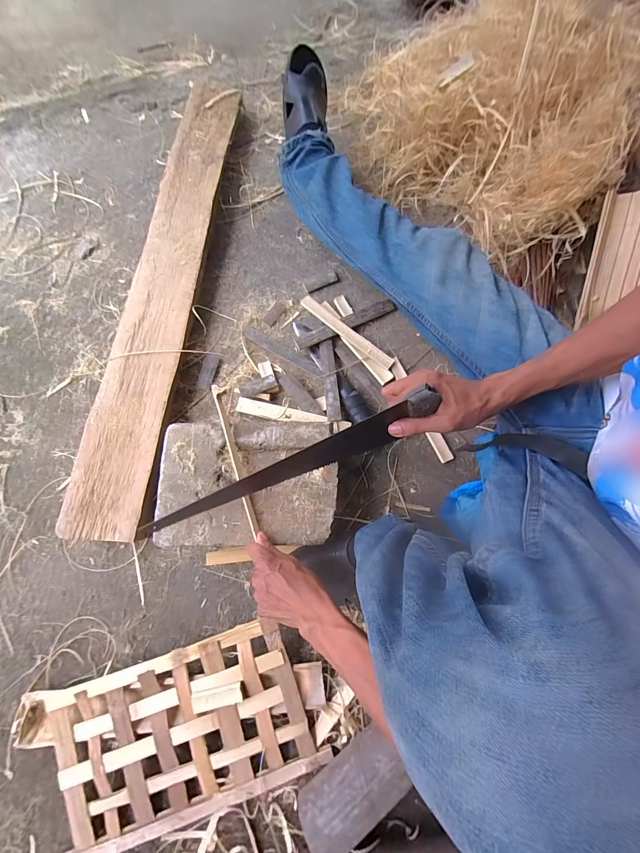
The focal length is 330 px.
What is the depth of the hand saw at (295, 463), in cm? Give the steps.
Edge pixels: (149, 534), (436, 390)
Actual size ≈ 39.4 cm
Apparent size = sqrt((436 - 149)^2 + (534 - 390)^2) = 321 px
Depth = focal length * actual size / apparent size = 330 * 39.4 / 321 = 40.5 cm
